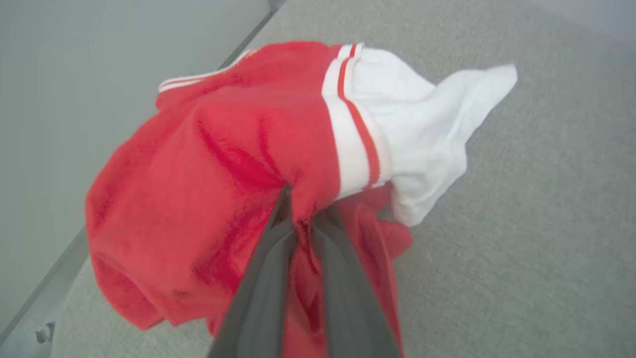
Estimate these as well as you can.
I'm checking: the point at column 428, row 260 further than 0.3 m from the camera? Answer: Nope.
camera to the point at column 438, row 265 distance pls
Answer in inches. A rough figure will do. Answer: 6 in.
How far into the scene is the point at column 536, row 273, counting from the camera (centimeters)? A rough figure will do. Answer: 14 cm.
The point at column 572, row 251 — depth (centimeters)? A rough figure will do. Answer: 14 cm.
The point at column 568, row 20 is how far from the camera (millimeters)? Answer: 221 mm.
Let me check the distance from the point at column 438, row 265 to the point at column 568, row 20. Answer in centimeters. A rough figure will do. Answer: 28 cm.
